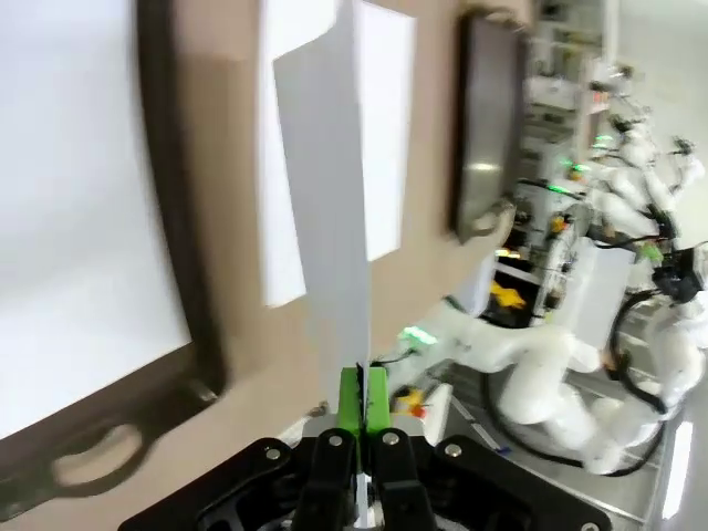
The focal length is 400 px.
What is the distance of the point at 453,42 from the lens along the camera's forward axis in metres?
0.48

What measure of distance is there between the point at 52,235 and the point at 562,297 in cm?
272.6

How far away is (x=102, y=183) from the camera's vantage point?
8.34 inches

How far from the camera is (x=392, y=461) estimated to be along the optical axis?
0.10 m

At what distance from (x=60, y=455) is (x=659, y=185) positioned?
7.807 ft

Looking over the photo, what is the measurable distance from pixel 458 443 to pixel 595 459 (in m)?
1.05

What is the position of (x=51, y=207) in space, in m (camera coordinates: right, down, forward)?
(-0.181, -0.036, 0.189)

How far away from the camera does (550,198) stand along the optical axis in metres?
1.96

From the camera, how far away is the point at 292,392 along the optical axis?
1.507 ft

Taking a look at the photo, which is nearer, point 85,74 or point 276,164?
point 85,74

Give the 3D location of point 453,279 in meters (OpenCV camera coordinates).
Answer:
(0.188, 0.021, 0.747)

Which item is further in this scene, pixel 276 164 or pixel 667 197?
pixel 667 197

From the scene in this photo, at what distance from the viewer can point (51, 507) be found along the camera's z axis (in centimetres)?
22.9

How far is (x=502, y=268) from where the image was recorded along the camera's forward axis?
2.42 m

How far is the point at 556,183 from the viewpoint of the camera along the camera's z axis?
2.00m

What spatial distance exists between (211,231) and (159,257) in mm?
50

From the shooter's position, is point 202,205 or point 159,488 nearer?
point 202,205
